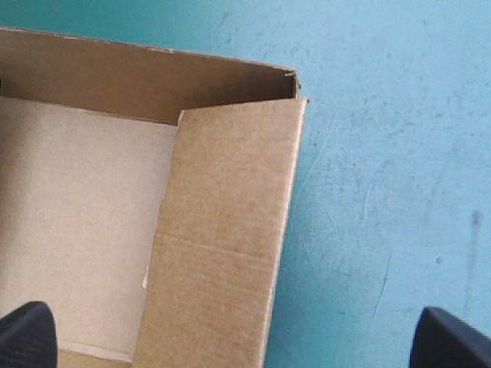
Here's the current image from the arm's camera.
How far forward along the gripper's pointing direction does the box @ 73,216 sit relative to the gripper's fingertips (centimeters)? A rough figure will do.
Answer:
23
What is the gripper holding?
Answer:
Nothing that can be seen.
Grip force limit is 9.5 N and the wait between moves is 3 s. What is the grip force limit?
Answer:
9.5 N
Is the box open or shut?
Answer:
The box is open.
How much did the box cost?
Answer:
Can't tell from the photo.
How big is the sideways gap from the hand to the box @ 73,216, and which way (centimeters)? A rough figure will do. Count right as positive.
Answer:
-12
